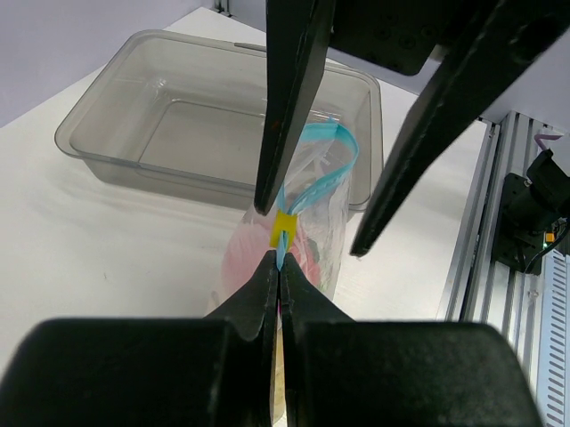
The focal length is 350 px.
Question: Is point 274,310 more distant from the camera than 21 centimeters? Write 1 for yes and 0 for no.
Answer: 0

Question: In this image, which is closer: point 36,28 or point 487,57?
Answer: point 487,57

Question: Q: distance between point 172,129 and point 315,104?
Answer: about 26.2 centimeters

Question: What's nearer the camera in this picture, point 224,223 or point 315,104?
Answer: point 224,223

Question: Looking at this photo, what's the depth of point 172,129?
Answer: about 57.9 centimeters

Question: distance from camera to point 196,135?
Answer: about 57.8 centimeters

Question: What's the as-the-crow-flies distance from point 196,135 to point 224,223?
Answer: about 18.1 centimeters

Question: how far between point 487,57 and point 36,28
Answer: about 64.8 centimeters

